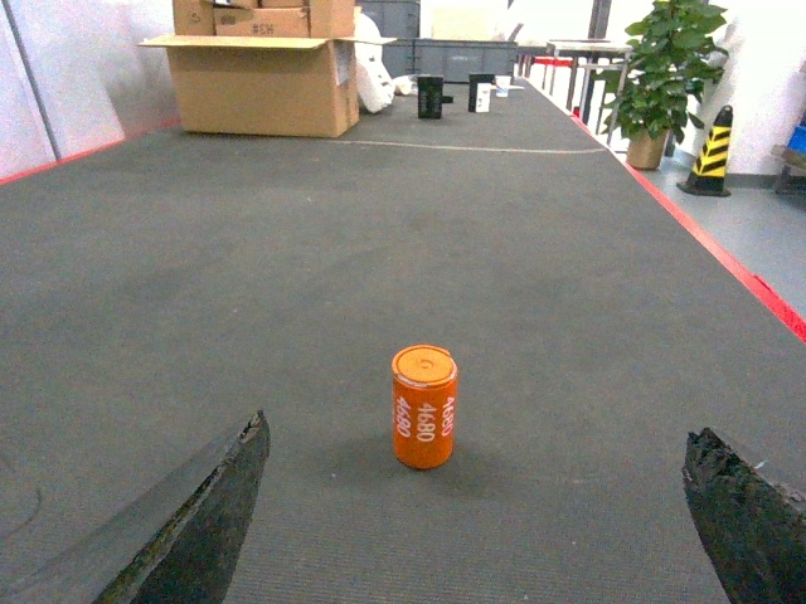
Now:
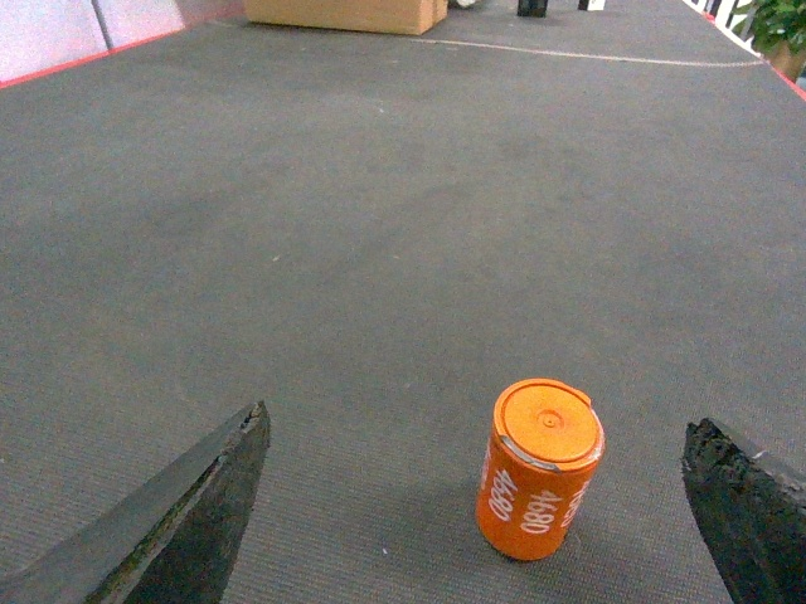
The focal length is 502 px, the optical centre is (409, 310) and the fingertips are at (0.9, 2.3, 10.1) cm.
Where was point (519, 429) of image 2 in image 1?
[407, 370]
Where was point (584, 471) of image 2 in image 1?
[446, 387]
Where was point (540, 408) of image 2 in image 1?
[420, 359]
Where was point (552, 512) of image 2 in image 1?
[433, 421]
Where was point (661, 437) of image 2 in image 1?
[516, 395]
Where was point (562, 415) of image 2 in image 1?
[432, 361]
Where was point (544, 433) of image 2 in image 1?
[422, 370]
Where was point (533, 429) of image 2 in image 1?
[415, 369]
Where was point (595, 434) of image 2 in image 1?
[451, 368]
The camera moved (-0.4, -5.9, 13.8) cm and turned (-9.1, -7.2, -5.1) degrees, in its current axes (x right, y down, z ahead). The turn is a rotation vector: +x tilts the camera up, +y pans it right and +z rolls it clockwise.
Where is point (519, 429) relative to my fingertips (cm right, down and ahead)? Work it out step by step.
Same point in image 1: (407, 370)
Lens distortion: small
Without the rotation = (407, 370) rotated by (9.1, 7.2, 5.1) degrees = (468, 293)
Parallax in y = 293 - 429 = -136 px
Pixels from centre = 293 - 310 = -17 px
Depth = (focal length · move down - pixels from centre · move ahead) / parallax = (502 · (-5.9) - (-17) · 13.8) / (-136) = (-2961.8 - (-234.6)) / (-136) = -2727.2 / (-136) = 20.1 cm
Right of the camera = (x - centre x) · depth / focal length = (519 - 409) · 20.1 / 502 = 4.4 cm
Down from the camera = (y - centre y) · depth / focal length = (429 - 310) · 20.1 / 502 = 4.8 cm
Offset = (right, down, depth) - fingertips = (4.4, 4.8, 20.1) - (0.9, 2.3, 10.1) = (3.5, 2.5, 10.0) cm
Would closing now pinch that exact spot? no
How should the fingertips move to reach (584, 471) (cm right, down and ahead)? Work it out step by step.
Same point in image 1: (446, 387)
Lens distortion: small
Without the rotation = (446, 387) rotated by (9.1, 7.2, 5.1) degrees = (506, 313)
Parallax in y = 313 - 471 = -158 px
Pixels from centre = 313 - 310 = 3 px
Depth = (focal length · move down - pixels from centre · move ahead) / parallax = (502 · (-5.9) - 3 · 13.8) / (-158) = (-2961.8 - 41.4) / (-158) = -3003.2 / (-158) = 19.0 cm
Right of the camera = (x - centre x) · depth / focal length = (584 - 409) · 19.0 / 502 = 6.6 cm
Down from the camera = (y - centre y) · depth / focal length = (471 - 310) · 19.0 / 502 = 6.1 cm
Offset = (right, down, depth) - fingertips = (6.6, 6.1, 19.0) - (0.9, 2.3, 10.1) = (5.7, 3.8, 8.9) cm
Would closing now pinch that exact spot? no
